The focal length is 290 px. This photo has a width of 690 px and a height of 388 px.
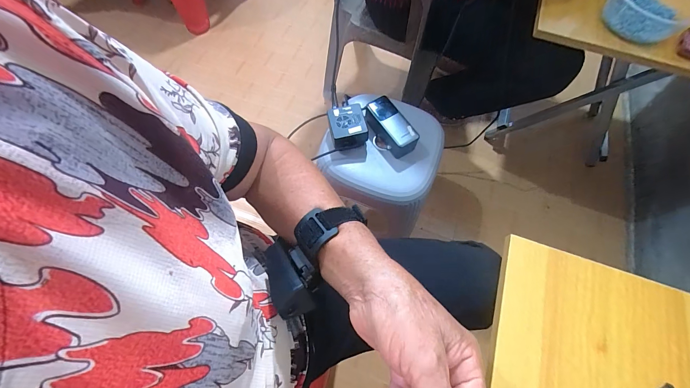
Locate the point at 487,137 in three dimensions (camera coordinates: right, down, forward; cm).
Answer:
(49.4, -19.7, 100.8)

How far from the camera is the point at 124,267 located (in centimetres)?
14.3

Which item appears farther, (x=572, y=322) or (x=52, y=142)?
(x=572, y=322)

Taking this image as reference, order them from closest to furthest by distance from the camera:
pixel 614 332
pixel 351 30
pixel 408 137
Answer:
pixel 614 332
pixel 408 137
pixel 351 30

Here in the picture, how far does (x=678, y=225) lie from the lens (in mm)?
727

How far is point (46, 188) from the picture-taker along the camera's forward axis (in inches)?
4.85

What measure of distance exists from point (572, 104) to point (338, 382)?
3.092 feet

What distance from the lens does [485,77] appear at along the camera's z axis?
736mm

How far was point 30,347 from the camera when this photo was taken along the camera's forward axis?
0.373ft

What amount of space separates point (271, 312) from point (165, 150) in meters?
0.172

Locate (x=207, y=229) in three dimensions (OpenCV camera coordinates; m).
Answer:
(-0.095, 0.025, 0.202)

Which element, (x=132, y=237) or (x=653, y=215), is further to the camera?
(x=653, y=215)

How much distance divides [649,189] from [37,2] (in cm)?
127.3

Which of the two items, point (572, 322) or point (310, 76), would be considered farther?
point (310, 76)

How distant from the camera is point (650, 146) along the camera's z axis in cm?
90.1

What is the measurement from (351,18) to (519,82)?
1.597 feet

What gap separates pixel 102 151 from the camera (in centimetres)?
14.4

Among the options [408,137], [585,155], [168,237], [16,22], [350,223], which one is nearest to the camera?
[16,22]

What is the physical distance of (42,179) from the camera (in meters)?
0.122

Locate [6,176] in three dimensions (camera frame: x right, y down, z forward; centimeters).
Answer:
(-13.2, -0.7, 11.4)

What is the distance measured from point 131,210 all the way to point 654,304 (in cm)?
49.9

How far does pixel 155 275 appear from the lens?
0.509 feet

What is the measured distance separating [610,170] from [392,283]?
1093 mm
